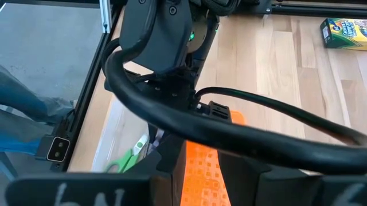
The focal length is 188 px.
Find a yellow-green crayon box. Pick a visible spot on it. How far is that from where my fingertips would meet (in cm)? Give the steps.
Where the fingertips would meet: pixel (201, 134), depth ~ 10.9 cm
Yellow-green crayon box: pixel (345, 32), depth ~ 44.1 cm
Ahead = object depth - fingertip depth = 44.1 - 10.9 = 33.2 cm
Right of the fingertips ~ 37.8 cm
Down from the fingertips ~ -18.7 cm
Total distance = sqrt(ahead**2 + right**2 + down**2) = sqrt(33.2**2 + 37.8**2 + (-18.7)**2) = 53.7 cm
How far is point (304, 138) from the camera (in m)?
0.380
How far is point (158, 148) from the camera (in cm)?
7.6
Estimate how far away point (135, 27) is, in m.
0.148
